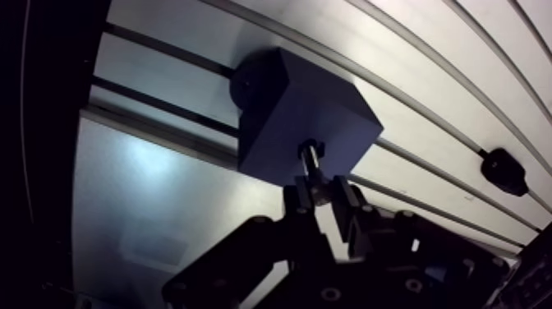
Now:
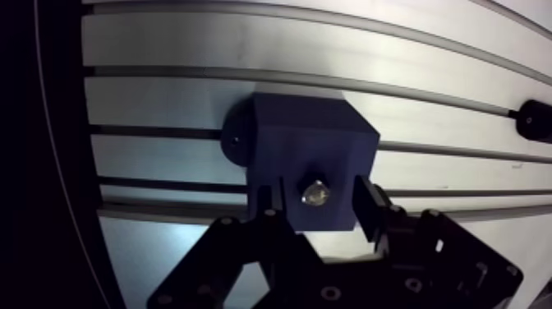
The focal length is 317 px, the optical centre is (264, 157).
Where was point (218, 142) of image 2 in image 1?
[228, 80]
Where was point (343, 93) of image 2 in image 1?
[353, 77]
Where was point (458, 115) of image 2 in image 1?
[439, 135]
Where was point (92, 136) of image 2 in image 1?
[103, 34]
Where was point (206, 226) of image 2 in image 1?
[184, 155]
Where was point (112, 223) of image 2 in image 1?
[92, 127]
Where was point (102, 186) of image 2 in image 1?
[92, 87]
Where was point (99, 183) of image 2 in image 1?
[92, 83]
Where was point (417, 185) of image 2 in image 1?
[382, 181]
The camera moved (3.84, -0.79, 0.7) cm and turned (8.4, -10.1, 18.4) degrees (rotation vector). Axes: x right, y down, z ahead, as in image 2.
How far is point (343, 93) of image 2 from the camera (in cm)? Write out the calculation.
Match in image 1: (353, 77)
Lens distortion: too large to triangulate
Depth ≈ 24.0 cm
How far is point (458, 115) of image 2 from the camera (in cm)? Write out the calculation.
Match in image 1: (439, 135)
Lens distortion: too large to triangulate
Depth ≈ 25.6 cm
